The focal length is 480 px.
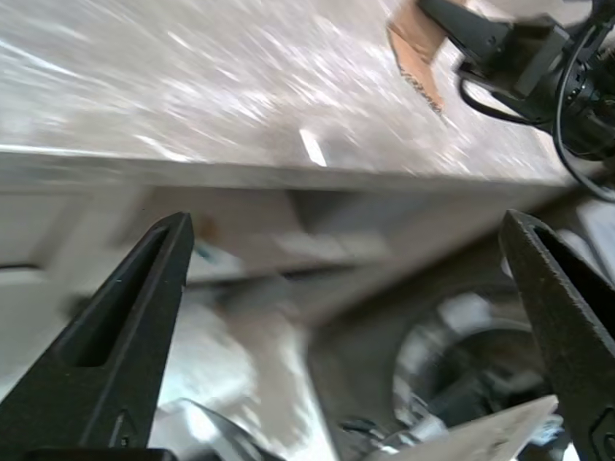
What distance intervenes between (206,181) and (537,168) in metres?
0.655

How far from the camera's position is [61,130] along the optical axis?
0.314m

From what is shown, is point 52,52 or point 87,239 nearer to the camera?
point 52,52

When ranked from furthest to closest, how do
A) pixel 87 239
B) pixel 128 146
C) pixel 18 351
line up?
1. pixel 18 351
2. pixel 87 239
3. pixel 128 146

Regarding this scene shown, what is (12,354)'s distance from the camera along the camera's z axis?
70.1 centimetres

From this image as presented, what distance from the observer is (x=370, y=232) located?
1.038 m

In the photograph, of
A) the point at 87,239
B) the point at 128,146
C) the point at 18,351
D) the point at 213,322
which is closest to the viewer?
the point at 128,146

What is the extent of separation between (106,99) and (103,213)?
0.384 feet

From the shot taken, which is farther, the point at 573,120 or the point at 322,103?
the point at 322,103

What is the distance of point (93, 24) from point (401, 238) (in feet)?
2.831

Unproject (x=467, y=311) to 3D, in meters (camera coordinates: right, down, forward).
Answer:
(0.337, 0.169, 0.991)

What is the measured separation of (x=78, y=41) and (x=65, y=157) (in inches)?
4.41

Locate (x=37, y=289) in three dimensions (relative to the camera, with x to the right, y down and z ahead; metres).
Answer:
(-0.309, 0.068, 0.540)

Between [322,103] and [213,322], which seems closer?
[322,103]

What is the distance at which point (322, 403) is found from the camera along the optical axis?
134.8 cm

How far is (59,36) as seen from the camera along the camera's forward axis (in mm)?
352

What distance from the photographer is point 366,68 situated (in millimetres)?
622

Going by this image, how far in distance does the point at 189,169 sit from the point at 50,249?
0.205m

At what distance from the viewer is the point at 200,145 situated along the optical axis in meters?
0.383

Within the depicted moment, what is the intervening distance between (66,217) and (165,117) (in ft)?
0.435

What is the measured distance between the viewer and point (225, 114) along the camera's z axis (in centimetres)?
41.9

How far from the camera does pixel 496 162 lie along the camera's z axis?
28.47 inches

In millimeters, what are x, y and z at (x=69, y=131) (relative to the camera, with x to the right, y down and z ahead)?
(-159, -66, 318)
